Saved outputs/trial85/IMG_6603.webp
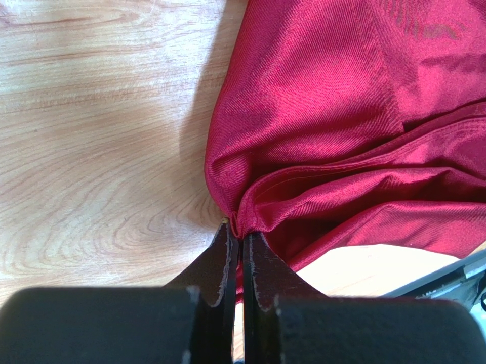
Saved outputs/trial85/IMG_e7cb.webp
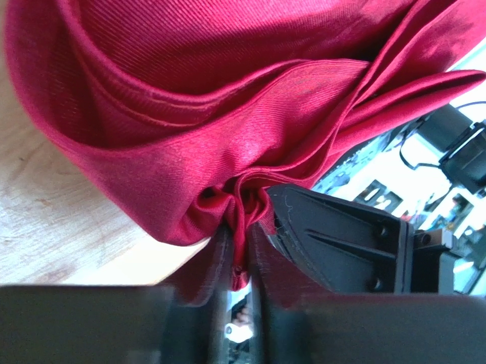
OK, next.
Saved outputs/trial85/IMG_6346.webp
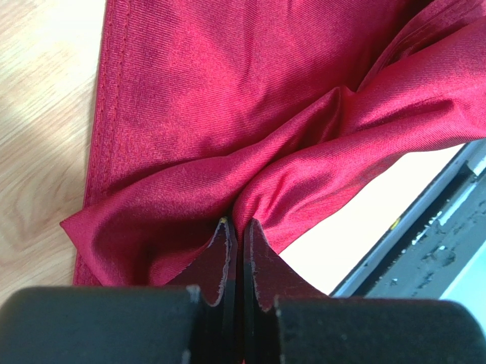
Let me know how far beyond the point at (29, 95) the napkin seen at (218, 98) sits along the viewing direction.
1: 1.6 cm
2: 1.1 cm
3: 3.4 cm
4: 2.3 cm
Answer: 3
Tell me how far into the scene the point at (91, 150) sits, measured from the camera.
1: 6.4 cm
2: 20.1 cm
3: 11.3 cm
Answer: 3
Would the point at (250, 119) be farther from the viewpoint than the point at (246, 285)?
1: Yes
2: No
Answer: 1
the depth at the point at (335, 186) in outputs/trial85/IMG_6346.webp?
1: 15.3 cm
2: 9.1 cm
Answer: 1
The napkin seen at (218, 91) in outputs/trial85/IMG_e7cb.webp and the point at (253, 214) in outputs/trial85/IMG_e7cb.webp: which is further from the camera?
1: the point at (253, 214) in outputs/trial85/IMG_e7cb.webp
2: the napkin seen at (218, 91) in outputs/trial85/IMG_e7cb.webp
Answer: 1
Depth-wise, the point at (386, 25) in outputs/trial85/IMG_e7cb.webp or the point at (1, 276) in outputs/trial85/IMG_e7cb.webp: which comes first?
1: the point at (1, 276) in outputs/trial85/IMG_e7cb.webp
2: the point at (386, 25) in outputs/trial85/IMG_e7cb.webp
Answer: 1
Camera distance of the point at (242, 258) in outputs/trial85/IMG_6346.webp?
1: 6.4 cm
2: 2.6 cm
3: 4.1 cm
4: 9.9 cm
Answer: 4
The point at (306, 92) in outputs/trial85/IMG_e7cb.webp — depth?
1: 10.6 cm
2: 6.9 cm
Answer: 1
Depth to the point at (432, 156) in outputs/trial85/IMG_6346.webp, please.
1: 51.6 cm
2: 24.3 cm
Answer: 2
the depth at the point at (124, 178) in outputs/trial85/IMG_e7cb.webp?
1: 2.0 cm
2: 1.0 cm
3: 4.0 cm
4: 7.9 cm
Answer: 4
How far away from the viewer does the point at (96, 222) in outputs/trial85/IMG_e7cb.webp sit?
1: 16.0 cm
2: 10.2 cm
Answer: 2
